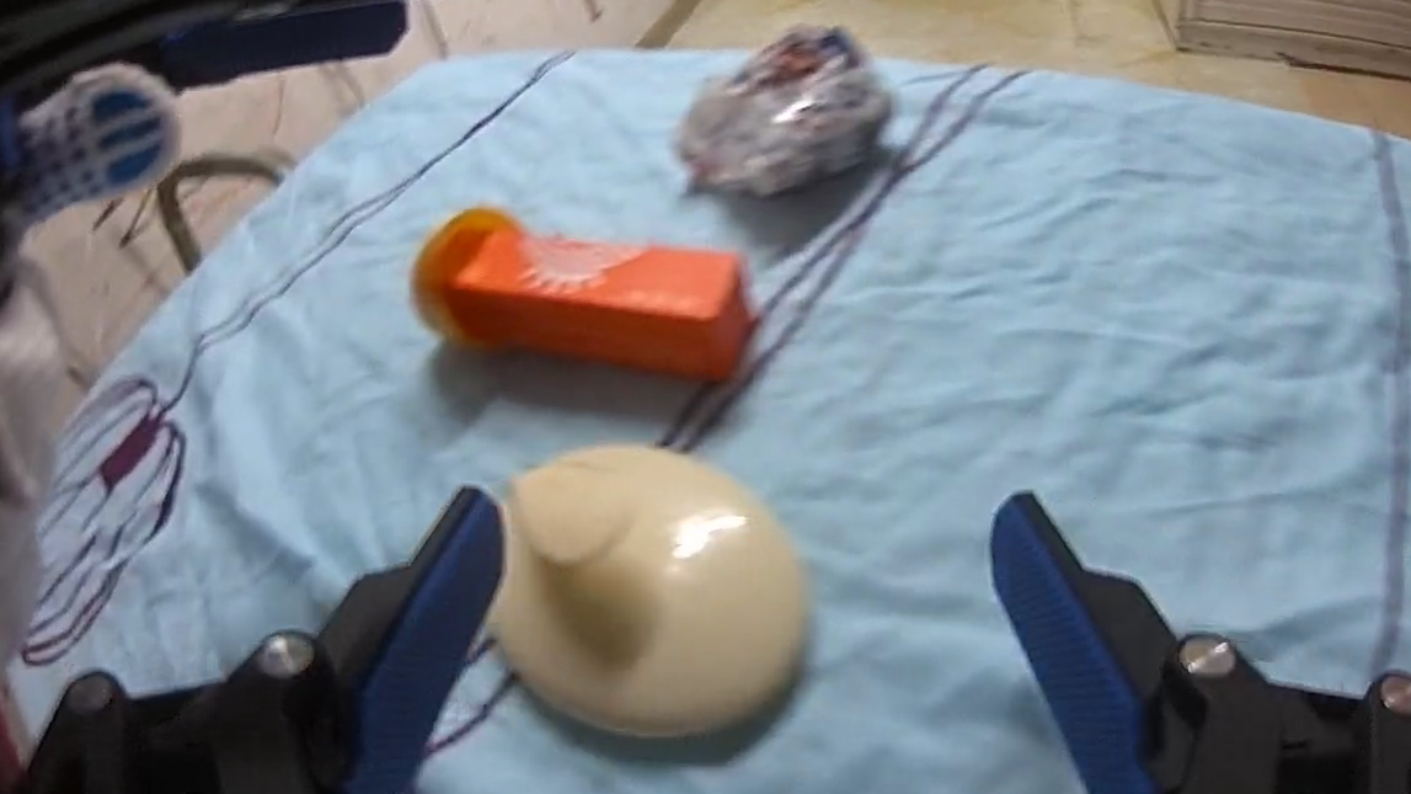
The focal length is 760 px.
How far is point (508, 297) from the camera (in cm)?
19.5
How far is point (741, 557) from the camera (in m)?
0.142
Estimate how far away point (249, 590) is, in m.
0.170
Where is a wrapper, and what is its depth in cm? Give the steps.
Pixel: (784, 126)
Endpoints: (688, 179), (874, 68)
Size in pixels = √((874 - 688)² + (179 - 68)²) = 217 px
Actual size ≈ 7.2 cm
Depth = focal length × actual size / size in pixels = 760 × 7.2 / 217 = 25.2 cm
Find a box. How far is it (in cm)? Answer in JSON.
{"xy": [612, 298], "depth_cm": 18.7}
